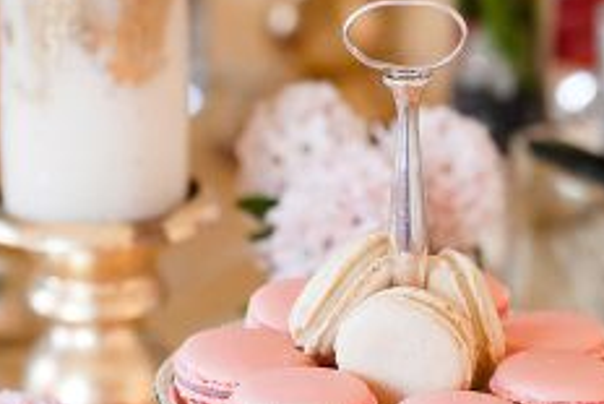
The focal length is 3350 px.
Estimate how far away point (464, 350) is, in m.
1.02
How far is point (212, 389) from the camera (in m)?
1.03
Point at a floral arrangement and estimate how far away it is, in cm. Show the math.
Position in the image: (352, 175)
Endpoints: (240, 170), (503, 186)
Size in pixels = √((503 − 240)² + (186 − 170)²) = 263 px
Actual size ≈ 9.8 cm
Depth = focal length × actual size / size in pixels = 3350 × 9.8 / 263 = 124.8 cm
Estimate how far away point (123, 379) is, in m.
1.28
